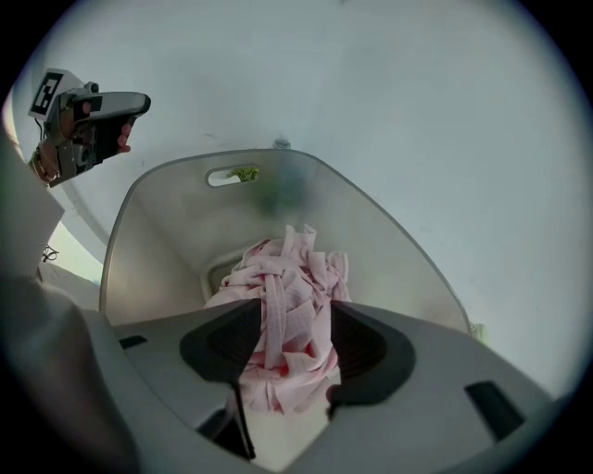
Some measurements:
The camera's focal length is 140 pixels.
nearer the camera, the point at column 208, row 193 or the point at column 346, row 138: the point at column 208, row 193
the point at column 304, row 146 to the point at column 346, row 138 straight line: 8.4 in
depth reading for the point at column 304, row 146: 21.7 in
range to the point at column 292, row 173: 9.7 in
Euclidean the point at column 208, row 193–the point at column 292, row 173: 5.8 in
the point at column 359, row 144 camera depth: 14.5 in
